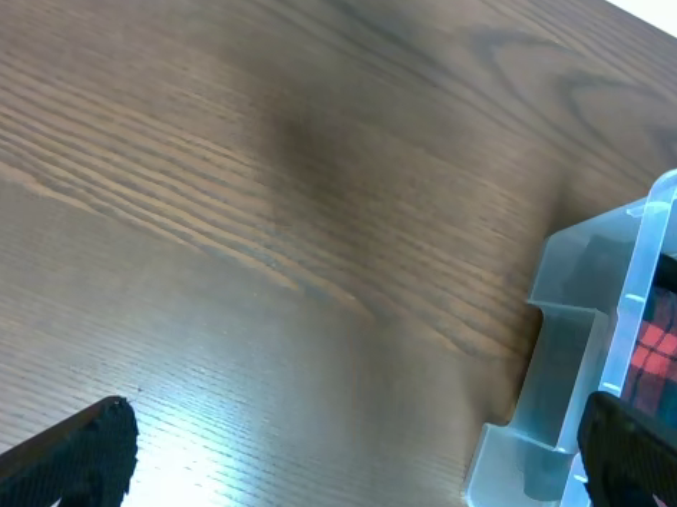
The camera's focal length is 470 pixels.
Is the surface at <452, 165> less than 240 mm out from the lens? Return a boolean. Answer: false
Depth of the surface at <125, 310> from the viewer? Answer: about 333 mm
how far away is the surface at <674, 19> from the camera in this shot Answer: about 425 mm
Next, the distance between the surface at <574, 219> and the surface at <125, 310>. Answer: about 370 mm
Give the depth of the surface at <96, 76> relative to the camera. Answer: about 343 mm
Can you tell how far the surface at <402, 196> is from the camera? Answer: about 376 mm
